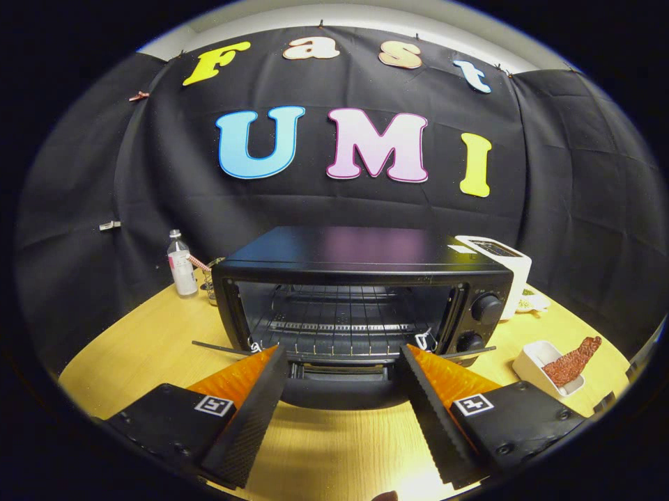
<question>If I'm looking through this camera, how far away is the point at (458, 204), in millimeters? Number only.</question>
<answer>789</answer>
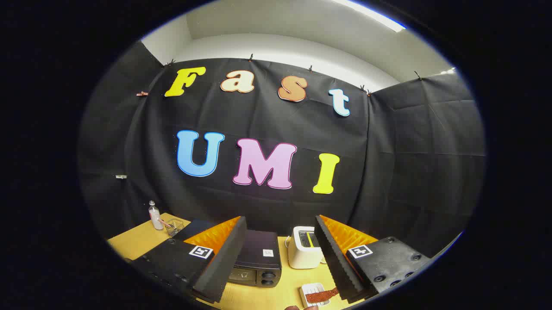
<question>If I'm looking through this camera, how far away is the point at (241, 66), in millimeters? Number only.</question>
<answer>812</answer>
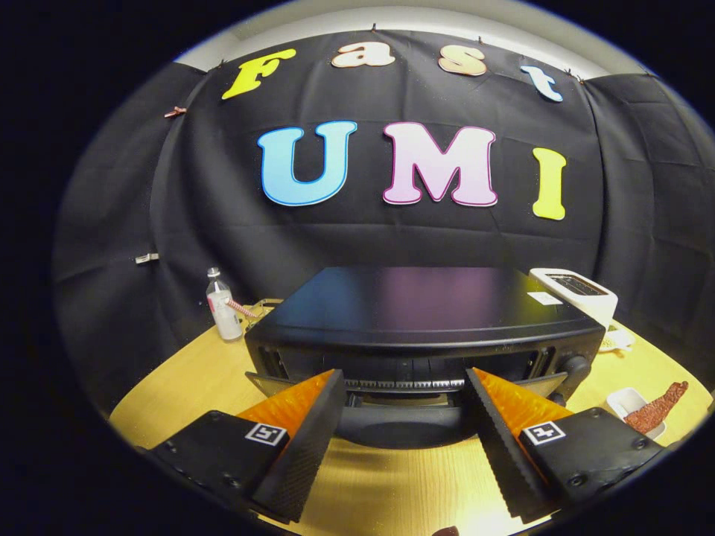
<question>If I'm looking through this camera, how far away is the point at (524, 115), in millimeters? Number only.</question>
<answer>566</answer>
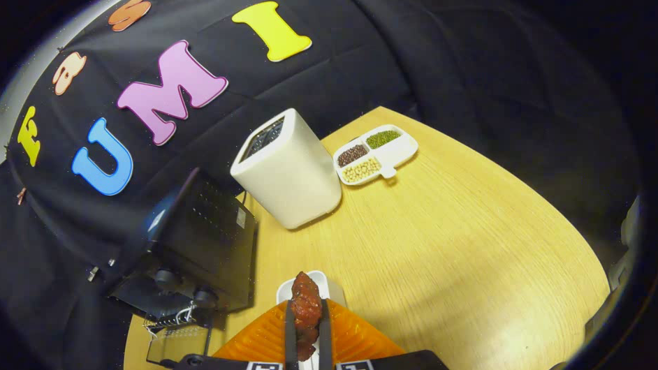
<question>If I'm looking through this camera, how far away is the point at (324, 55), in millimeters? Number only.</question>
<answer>671</answer>
